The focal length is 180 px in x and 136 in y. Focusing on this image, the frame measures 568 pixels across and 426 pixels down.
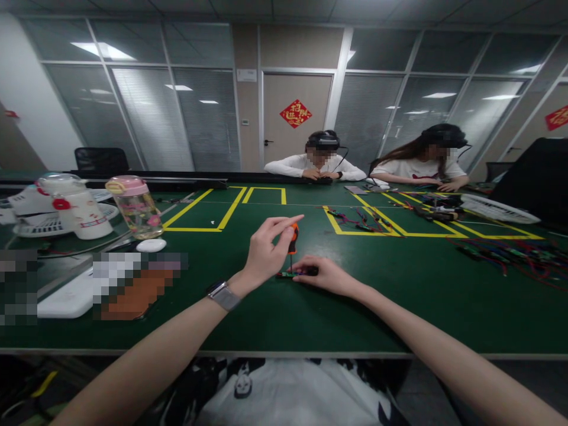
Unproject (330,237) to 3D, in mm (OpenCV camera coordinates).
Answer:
(139, 98, 555)

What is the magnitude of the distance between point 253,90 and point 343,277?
3225 millimetres

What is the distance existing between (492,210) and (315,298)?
866mm

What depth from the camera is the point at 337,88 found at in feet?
7.846

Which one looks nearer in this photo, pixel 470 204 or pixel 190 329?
pixel 190 329

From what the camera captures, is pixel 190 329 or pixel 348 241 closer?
pixel 190 329

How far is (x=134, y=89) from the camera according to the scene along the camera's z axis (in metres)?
2.619

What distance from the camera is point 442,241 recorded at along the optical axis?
550mm

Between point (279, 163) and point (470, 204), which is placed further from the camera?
point (279, 163)

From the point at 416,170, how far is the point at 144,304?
176.4cm

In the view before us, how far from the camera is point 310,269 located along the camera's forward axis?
0.394 meters

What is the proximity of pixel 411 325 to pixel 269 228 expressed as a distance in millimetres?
256

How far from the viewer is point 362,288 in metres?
0.309

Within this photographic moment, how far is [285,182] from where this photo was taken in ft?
4.315

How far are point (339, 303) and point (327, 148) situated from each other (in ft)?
3.756

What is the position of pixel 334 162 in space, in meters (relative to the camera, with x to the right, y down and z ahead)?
(0.354, -0.471, 1.259)

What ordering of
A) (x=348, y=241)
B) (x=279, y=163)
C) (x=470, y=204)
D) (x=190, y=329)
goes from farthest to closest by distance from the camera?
(x=279, y=163) > (x=470, y=204) > (x=348, y=241) > (x=190, y=329)

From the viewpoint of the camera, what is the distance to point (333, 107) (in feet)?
8.647

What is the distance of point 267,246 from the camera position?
0.270 meters

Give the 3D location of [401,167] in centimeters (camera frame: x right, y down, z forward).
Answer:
(89.8, -46.3, 139.9)

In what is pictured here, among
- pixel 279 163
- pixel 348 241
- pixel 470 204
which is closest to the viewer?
pixel 348 241

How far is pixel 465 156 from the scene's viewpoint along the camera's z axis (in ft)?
10.850

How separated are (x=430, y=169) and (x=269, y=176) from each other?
124.4 cm
